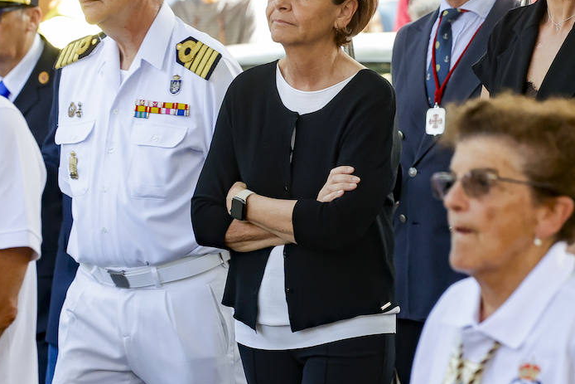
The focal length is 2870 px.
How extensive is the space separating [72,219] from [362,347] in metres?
1.91

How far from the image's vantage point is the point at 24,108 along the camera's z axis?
39.2 ft

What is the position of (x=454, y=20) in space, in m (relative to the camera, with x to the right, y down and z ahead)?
(0.57, -0.59, 9.87)

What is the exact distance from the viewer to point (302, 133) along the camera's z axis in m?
8.22

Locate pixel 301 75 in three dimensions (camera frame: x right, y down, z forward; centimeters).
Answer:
(4, -34, 842)

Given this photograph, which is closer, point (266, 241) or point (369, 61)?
point (266, 241)

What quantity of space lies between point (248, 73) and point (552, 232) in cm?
346

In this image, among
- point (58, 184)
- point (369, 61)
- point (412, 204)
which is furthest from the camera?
point (369, 61)

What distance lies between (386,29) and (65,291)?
16.4 meters

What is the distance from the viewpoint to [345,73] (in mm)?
8418

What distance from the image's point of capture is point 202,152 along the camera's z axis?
29.2 ft

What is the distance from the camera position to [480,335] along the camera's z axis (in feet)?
16.4

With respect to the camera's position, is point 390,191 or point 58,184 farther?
point 58,184

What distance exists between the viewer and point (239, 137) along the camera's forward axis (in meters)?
8.37

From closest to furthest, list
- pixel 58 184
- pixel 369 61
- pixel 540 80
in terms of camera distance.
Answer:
1. pixel 540 80
2. pixel 58 184
3. pixel 369 61

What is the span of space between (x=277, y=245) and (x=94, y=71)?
146 cm

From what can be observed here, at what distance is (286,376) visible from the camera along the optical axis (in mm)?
8063

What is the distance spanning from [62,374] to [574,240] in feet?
12.1

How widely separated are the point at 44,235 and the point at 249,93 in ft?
9.98

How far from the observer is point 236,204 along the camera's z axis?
8110mm

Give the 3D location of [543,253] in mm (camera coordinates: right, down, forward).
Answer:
(462, 111, 5172)

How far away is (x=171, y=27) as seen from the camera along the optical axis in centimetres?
921
